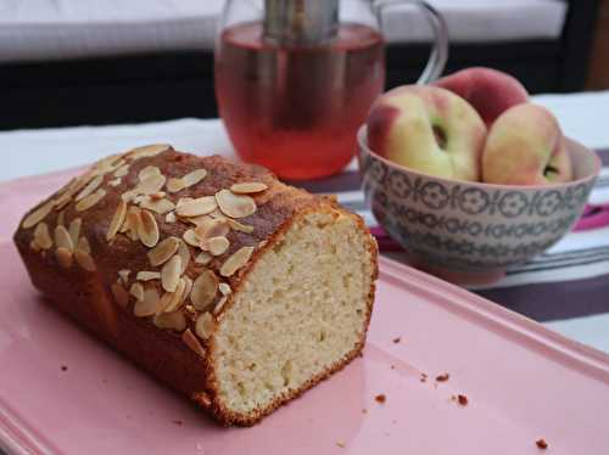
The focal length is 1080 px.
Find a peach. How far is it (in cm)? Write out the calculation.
Position in the image: (428, 131)
Endpoints: (370, 110), (481, 151)
Apparent size = √((481 − 370)² + (151 − 110)²) = 118 px
Real size ≈ 6.7 cm
Distance = focal length × real size / apparent size = 1080 × 6.7 / 118 = 61.3 cm
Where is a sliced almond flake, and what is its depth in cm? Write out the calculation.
Position in the image: (147, 151)
Endpoints: (127, 156), (171, 146)
Apparent size = √((171 − 127)² + (156 − 146)²) = 45 px
Real size ≈ 2.5 cm
Distance = focal length × real size / apparent size = 1080 × 2.5 / 45 = 60.0 cm
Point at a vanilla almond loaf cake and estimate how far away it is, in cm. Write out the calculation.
Position in the image: (207, 274)
Endpoints: (27, 215), (366, 327)
Apparent size = √((366 − 27)² + (327 − 215)²) = 357 px
Real size ≈ 18.0 cm
Distance = focal length × real size / apparent size = 1080 × 18.0 / 357 = 54.5 cm
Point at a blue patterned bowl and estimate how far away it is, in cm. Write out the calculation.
Position in the image: (473, 213)
Endpoints: (373, 211), (577, 218)
Apparent size = √((577 − 373)² + (218 − 211)²) = 204 px
Real size ≈ 11.4 cm
Distance = focal length × real size / apparent size = 1080 × 11.4 / 204 = 60.4 cm
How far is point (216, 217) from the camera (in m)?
0.537
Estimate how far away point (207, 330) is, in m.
0.505
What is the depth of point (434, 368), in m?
0.554
